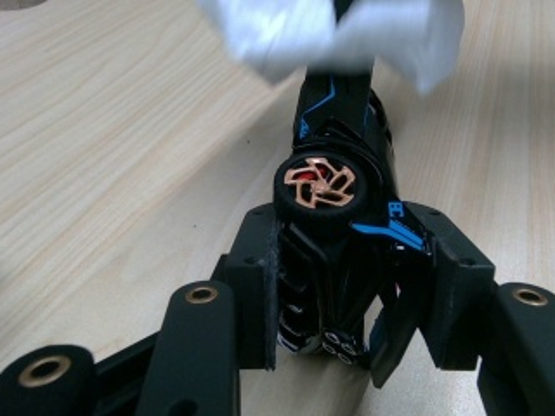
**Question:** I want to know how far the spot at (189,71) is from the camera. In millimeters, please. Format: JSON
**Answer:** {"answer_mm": 250}

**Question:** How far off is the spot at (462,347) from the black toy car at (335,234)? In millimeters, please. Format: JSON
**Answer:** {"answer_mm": 34}

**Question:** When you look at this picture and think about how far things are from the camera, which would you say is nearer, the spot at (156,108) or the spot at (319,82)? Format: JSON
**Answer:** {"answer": "spot at (319,82)"}

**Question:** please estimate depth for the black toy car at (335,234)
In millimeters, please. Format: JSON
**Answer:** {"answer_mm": 81}

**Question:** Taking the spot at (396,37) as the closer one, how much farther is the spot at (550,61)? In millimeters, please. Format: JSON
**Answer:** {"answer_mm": 152}

